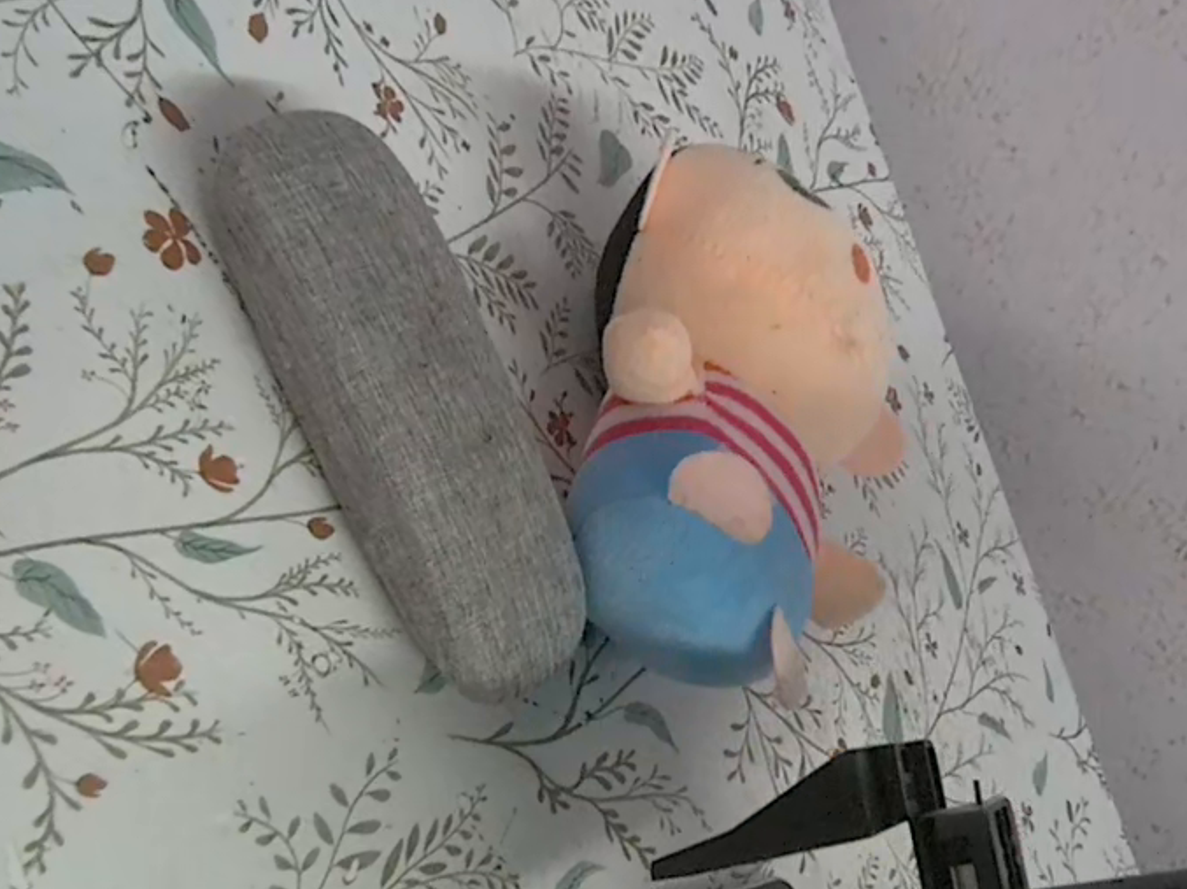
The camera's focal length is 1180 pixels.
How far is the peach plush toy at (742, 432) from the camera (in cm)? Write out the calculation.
Actual size ≈ 15.9 cm
Opposite edges: (705, 683), (781, 178)
Apparent size = sqrt((781 - 705)^2 + (683 - 178)^2) = 511 px
Depth = focal length * actual size / apparent size = 1180 * 15.9 / 511 = 36.7 cm
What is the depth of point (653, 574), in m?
0.348
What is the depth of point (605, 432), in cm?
36.4
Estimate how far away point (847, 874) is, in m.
0.440
